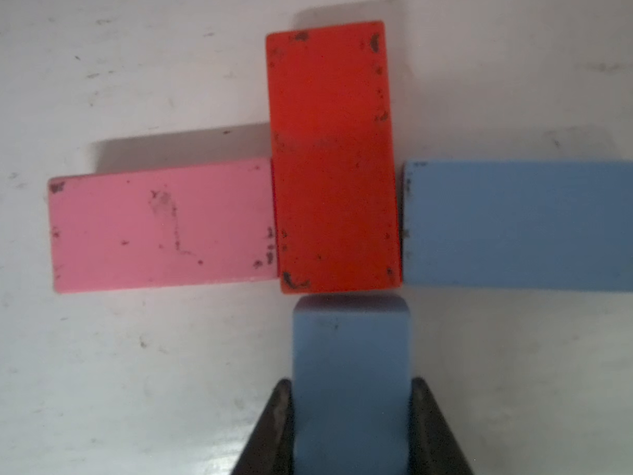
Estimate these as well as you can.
[request] How far does the pink block @ column 168, row 226 extend at its longest? (in cm)
[reply] 5.8 centimeters, roughly.
[request] Ignore everything else; how wide is the red block @ column 328, row 72? (in cm)
[reply] I'd say 2.9 centimeters.
[request] Estimate the camera's range to the pink block @ column 168, row 226. (in cm)
[reply] It's about 8.8 centimeters away.
[request] Range to the light blue block @ column 568, row 226? (in cm)
[reply] Maybe 8.0 centimeters.
[request] Give me the range from the camera to the red block @ column 328, row 72. (in cm)
[reply] Somewhere near 8.4 centimeters.
